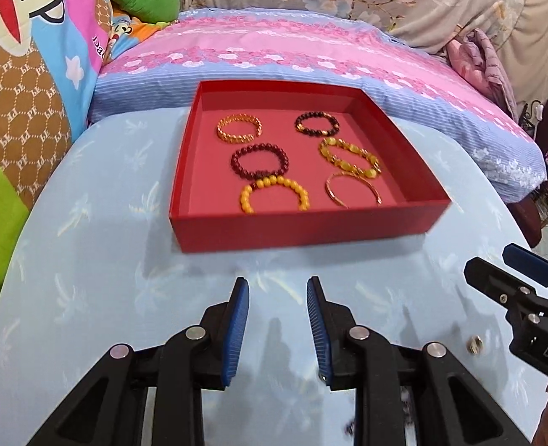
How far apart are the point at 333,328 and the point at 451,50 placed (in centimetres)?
136.9

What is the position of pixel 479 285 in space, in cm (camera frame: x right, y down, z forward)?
(12.5, 3.9, 11.8)

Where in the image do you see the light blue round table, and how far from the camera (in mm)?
(109, 204), 222 mm

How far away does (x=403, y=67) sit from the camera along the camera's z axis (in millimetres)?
573

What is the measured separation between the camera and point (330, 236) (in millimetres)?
208

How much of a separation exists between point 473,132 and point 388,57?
1.219 feet

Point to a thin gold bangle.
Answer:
(354, 194)

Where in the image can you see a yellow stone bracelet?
(350, 158)

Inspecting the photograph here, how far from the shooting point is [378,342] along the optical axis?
7.2cm

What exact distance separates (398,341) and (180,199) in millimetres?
205

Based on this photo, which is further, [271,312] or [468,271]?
[271,312]

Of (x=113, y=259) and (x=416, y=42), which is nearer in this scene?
(x=113, y=259)

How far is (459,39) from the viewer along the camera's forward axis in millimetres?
728

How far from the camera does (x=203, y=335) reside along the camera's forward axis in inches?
3.04

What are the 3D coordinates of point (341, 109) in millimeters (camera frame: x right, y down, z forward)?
(105, -176, 366)

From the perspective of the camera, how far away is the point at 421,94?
441mm

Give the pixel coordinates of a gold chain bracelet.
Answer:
(240,129)

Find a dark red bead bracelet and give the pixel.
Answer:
(261, 161)

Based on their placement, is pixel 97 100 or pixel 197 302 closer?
pixel 197 302

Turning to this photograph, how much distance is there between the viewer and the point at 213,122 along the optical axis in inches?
12.59

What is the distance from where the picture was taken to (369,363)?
0.063 meters

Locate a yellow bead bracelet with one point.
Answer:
(275, 195)

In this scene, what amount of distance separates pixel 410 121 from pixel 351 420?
463 millimetres
